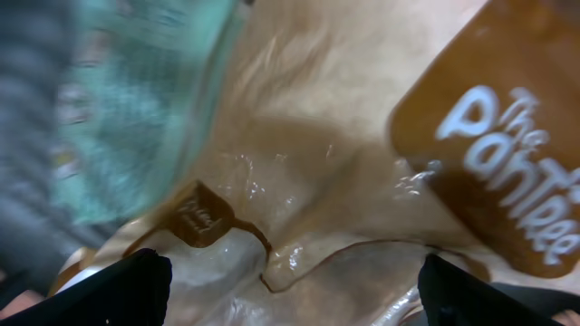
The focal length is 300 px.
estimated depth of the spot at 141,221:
0.132 m
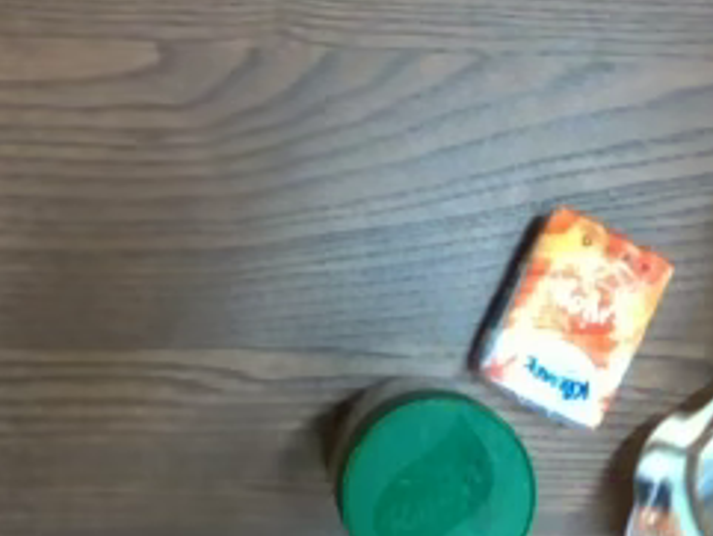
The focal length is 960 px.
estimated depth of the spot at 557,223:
0.377 m
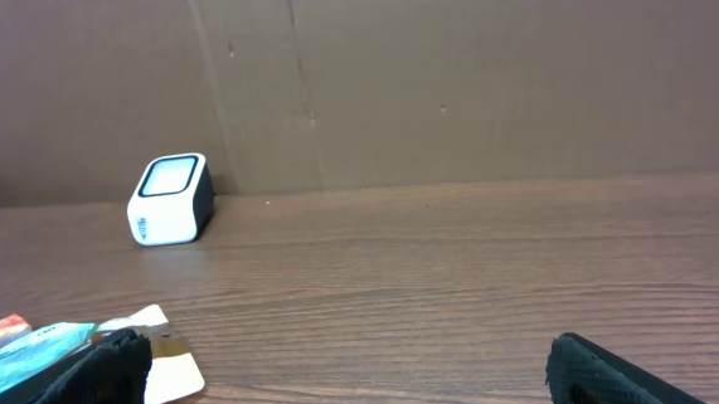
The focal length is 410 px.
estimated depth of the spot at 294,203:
0.623 m
